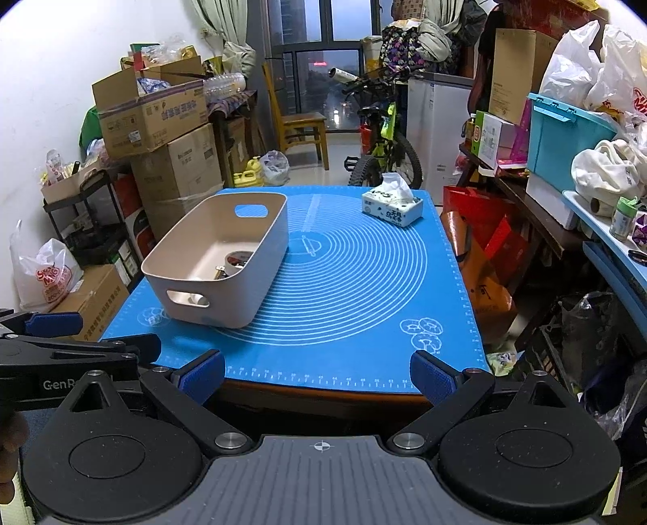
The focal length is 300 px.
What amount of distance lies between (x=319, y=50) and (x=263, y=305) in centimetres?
333.0

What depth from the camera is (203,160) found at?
1.316 meters

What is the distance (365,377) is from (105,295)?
3.737 ft

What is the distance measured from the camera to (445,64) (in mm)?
1708

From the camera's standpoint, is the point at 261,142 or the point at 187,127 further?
the point at 261,142

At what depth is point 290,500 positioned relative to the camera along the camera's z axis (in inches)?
1.63

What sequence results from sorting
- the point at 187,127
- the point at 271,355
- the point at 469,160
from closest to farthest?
the point at 271,355
the point at 187,127
the point at 469,160

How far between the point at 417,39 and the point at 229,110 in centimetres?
140.3

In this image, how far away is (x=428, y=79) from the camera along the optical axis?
1.361 meters

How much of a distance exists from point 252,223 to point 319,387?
0.423 meters

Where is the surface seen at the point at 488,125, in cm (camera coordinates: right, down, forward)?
(69.7, -67.4, 101.0)

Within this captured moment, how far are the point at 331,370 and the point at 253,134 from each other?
2.141 metres

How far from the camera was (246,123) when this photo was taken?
1889 millimetres

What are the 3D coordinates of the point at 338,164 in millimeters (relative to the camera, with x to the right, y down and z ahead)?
(129, -1040, 2477)

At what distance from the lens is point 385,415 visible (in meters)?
0.408

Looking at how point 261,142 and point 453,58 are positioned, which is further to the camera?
point 261,142

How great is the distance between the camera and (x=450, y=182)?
5.421 feet

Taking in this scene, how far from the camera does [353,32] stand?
2415 mm

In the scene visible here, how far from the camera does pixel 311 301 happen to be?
0.539m

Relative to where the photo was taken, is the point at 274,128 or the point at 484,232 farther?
the point at 274,128

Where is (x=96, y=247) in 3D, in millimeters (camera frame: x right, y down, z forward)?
(-1021, -166, 1072)

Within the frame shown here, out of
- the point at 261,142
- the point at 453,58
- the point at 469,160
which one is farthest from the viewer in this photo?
the point at 261,142

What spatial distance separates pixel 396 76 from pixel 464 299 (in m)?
1.461
